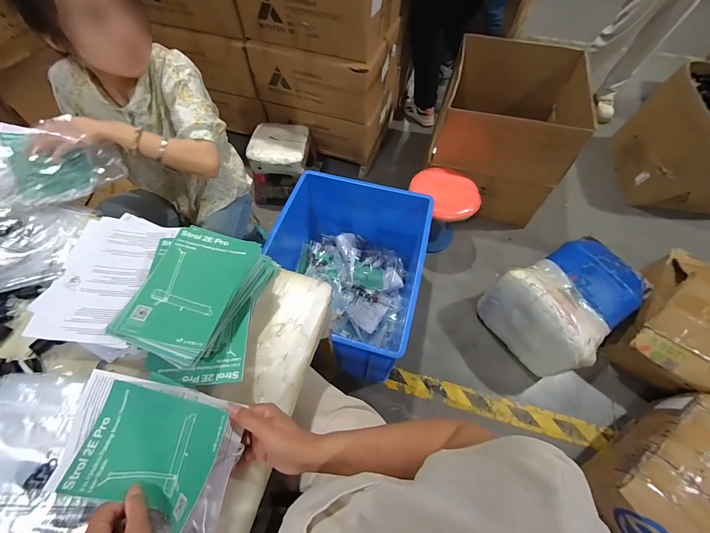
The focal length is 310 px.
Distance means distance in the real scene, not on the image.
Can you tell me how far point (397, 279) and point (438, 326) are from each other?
0.826 ft

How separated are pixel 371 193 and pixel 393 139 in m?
0.75

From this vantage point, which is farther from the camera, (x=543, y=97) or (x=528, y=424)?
(x=543, y=97)

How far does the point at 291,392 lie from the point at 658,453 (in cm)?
108.2

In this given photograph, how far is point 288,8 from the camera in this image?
1.12 metres

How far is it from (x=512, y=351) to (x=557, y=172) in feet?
2.42

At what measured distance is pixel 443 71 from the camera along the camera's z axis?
203.7cm

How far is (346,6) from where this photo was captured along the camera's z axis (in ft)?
3.44

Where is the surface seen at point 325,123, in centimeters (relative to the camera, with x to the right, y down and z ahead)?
(-13.9, -66.5, 144.8)

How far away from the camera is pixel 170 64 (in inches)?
28.71

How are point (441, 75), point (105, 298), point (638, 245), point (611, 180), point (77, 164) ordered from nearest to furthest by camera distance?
point (105, 298) < point (77, 164) < point (638, 245) < point (611, 180) < point (441, 75)

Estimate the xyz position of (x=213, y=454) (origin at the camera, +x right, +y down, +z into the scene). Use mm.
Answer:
(-158, 209, 346)

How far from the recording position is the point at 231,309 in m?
0.44

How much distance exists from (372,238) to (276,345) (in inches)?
36.69

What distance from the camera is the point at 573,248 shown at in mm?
1160

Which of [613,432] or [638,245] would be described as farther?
[638,245]

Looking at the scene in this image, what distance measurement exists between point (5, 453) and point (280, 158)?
1.19 meters

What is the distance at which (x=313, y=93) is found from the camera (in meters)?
1.34

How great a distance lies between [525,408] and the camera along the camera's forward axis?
3.750ft

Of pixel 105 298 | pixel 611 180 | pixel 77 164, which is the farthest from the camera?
pixel 611 180

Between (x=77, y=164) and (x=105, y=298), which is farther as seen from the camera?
(x=77, y=164)

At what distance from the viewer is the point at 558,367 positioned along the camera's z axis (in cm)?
106.1

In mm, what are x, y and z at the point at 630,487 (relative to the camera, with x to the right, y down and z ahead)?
(759, 608, 855)
